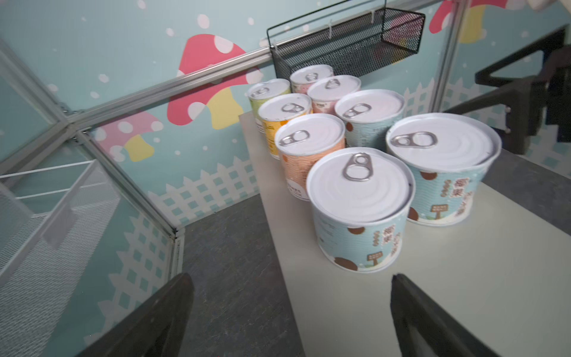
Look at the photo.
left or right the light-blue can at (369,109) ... right
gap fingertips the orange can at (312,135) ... 15 cm
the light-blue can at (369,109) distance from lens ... 22 cm
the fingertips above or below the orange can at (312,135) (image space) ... below
